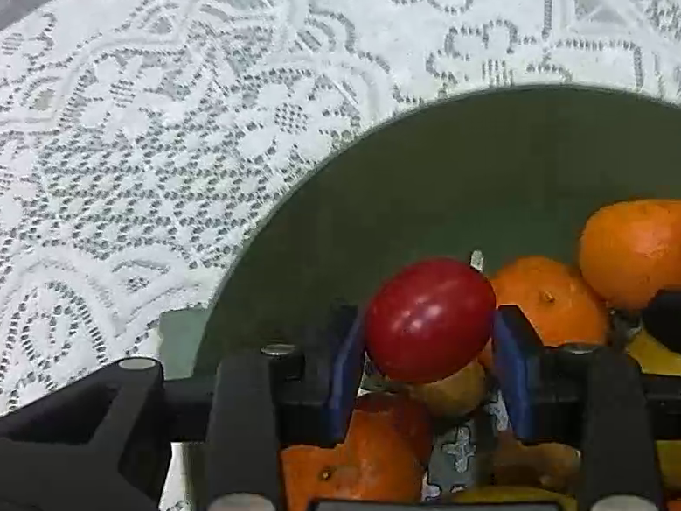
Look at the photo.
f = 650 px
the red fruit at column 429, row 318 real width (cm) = 3
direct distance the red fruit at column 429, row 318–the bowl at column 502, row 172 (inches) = 3
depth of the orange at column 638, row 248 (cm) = 19
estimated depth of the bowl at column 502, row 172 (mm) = 213
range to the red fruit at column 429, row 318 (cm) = 15
